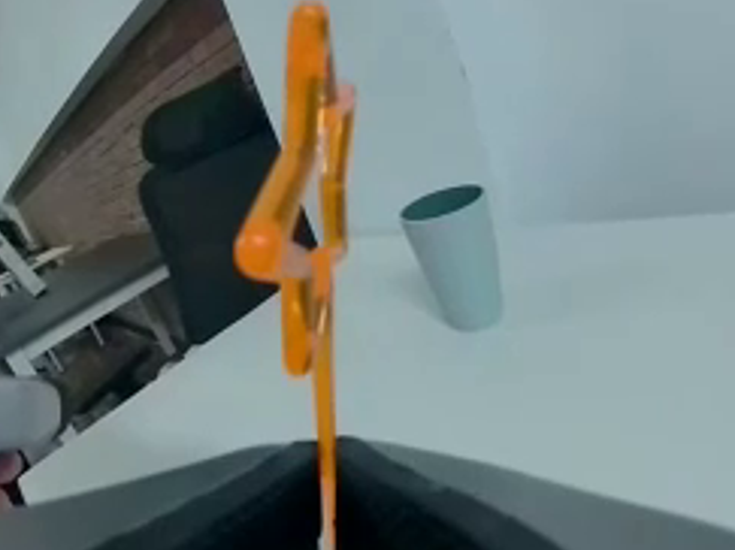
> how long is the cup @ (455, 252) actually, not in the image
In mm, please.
135 millimetres
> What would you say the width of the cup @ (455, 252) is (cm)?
6.8 centimetres
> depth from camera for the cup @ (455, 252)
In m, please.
0.373 metres
